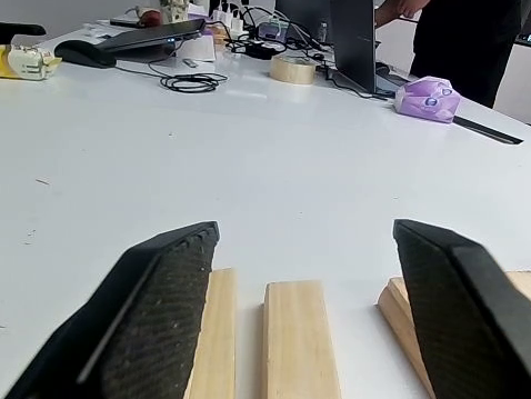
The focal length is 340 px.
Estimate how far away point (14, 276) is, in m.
0.194
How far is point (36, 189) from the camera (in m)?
0.268
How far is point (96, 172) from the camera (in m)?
0.306
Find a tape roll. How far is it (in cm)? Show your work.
Pixel: (292, 69)
Edges: (270, 68), (314, 72)
Apparent size = √((314 - 270)² + (72 - 68)²) = 44 px
True size ≈ 10.8 cm
Distance from the camera = focal length · true size / apparent size = 340 · 10.8 / 44 = 83.5 cm
